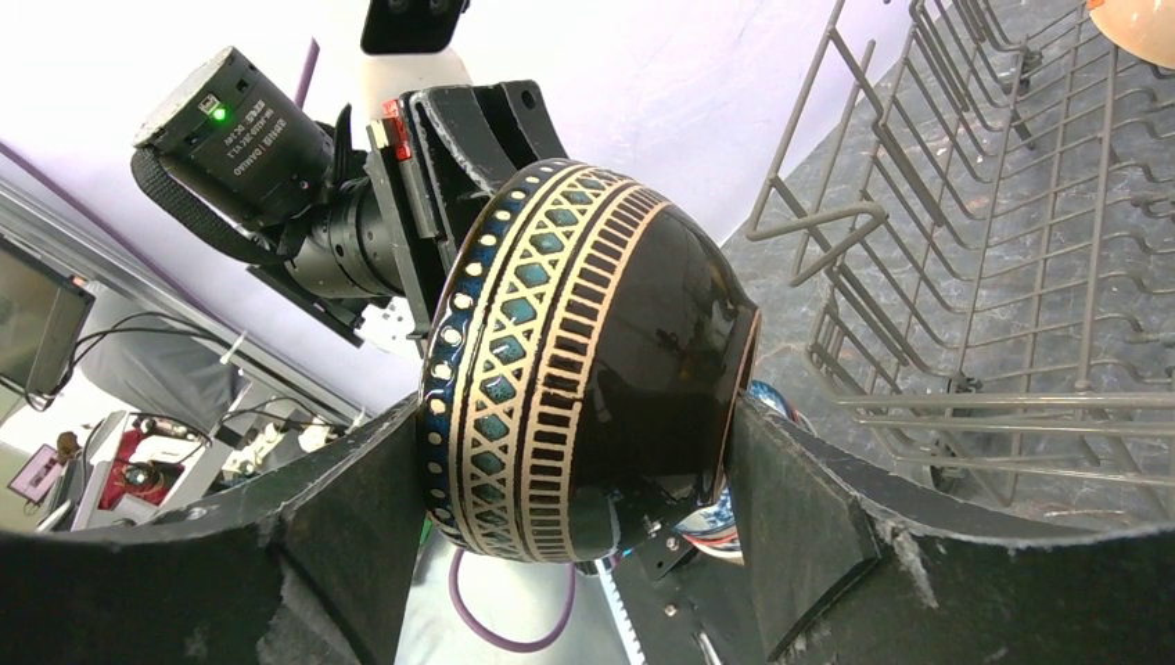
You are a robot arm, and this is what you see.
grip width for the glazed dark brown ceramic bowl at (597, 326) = 66 millimeters
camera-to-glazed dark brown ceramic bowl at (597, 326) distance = 120 millimeters
